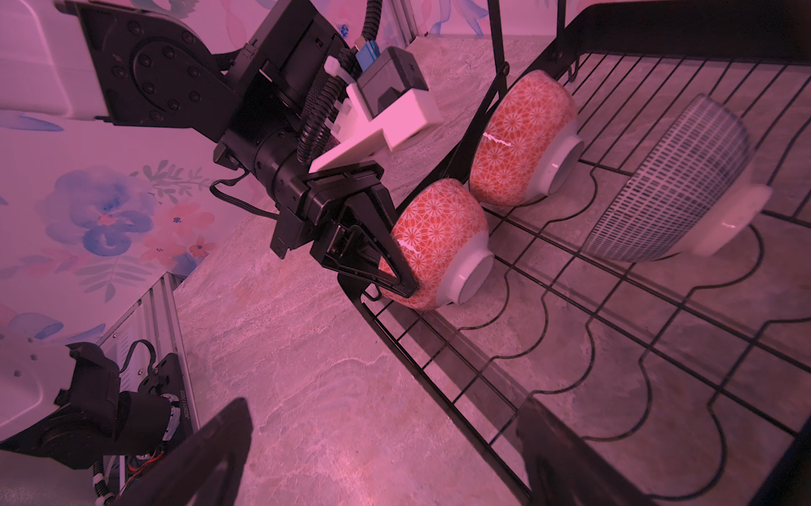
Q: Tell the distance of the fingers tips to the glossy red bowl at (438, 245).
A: 13.4 cm
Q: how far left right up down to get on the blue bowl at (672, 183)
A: 16.7 cm right and 4.7 cm up
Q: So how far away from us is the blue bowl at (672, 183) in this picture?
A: 16.7 cm
